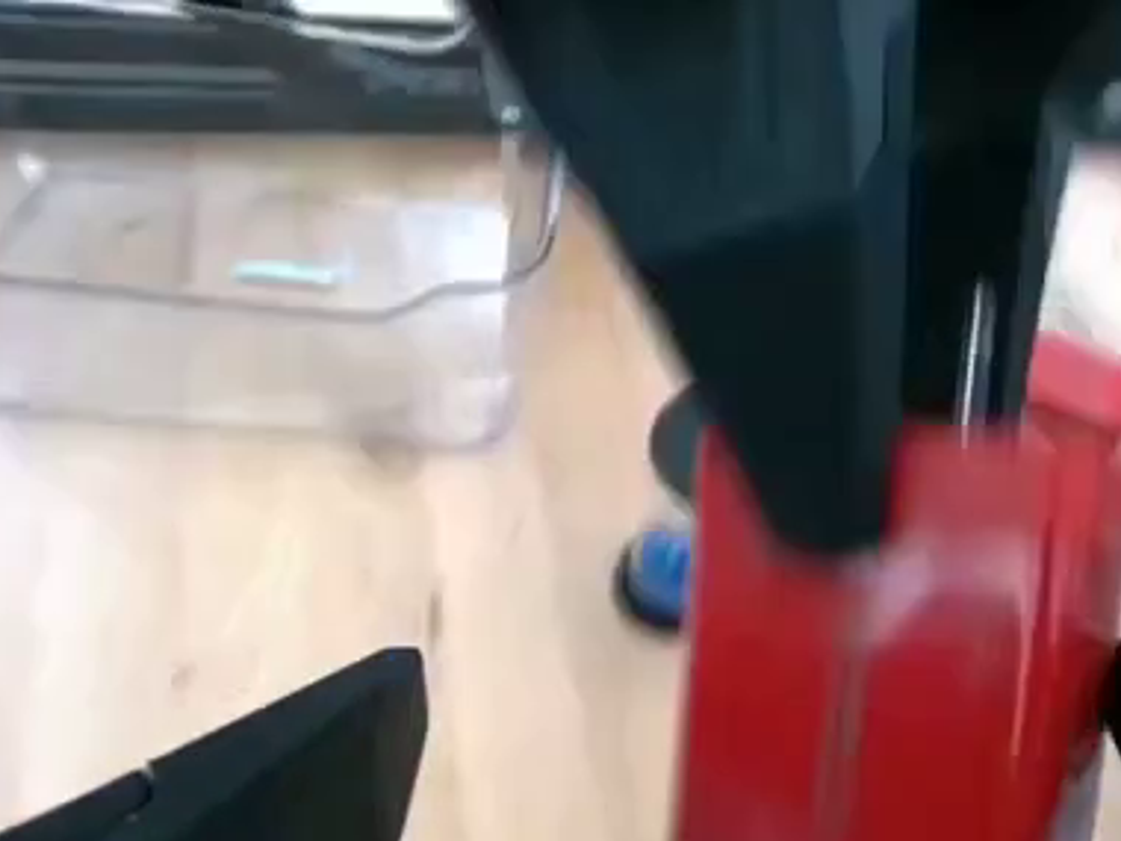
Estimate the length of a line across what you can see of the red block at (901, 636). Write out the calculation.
Real size ≈ 4.4 cm
Edge pixels: (692, 610), (1104, 662)
Size in the image = √((1104 - 692)² + (662 - 610)²) = 415 px
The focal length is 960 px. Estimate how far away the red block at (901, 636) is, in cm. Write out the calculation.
Depth = focal length · real size / size in the image = 960 · 4.4 / 415 = 10.2 cm
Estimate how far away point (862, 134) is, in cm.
8.6
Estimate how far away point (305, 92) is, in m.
0.484
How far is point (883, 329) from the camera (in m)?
0.093
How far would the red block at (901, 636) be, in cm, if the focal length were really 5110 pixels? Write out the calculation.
Depth = focal length · real size / size in the image = 5110 · 4.4 / 415 = 54.2 cm
